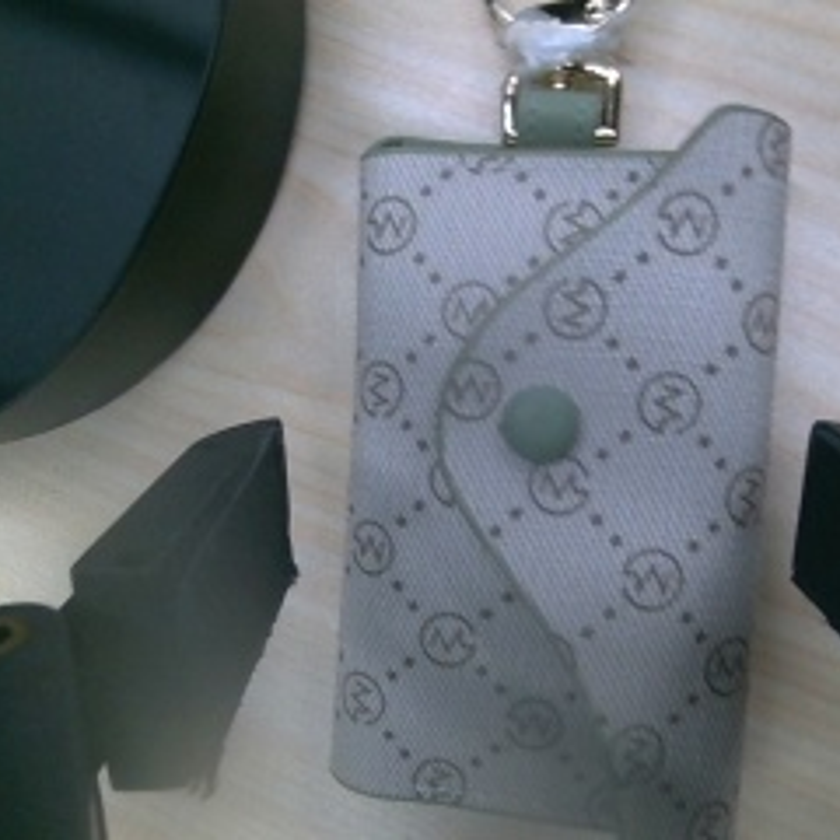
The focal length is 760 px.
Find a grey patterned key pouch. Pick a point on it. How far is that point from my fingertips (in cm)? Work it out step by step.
Where the fingertips would meet: at (535, 463), depth ≈ 11.2 cm
Grey patterned key pouch: at (572, 274), depth ≈ 10.1 cm
Ahead = object depth − fingertip depth = 10.1 − 11.2 = -1.1 cm
Right of the fingertips ≈ 0.4 cm
Down from the fingertips ≈ -2.6 cm
Distance = √(ahead² + right² + down²) = √((-1.1)² + 0.4² + (-2.6)²) = 2.9 cm
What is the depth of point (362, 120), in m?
0.131
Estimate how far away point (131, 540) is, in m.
0.070
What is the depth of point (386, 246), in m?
0.112
